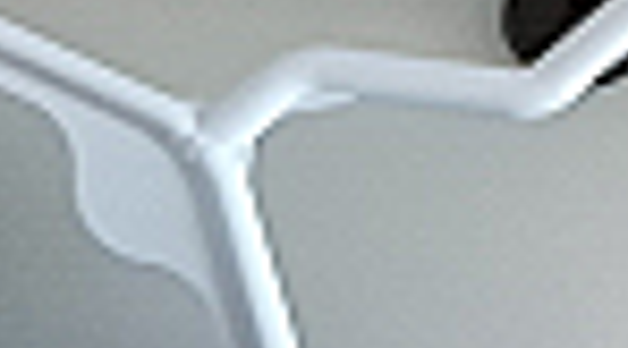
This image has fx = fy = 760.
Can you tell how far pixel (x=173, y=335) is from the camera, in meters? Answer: The camera is 0.233m from pixel (x=173, y=335).
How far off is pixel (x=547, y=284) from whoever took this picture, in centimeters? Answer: Approximately 22.0cm.
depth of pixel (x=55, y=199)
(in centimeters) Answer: The camera is 25.1cm from pixel (x=55, y=199).
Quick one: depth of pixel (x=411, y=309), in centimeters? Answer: Its depth is about 22.4cm.
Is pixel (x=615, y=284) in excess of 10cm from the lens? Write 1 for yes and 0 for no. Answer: 1
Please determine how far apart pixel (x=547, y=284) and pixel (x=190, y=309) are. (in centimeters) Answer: Close to 10.6cm.
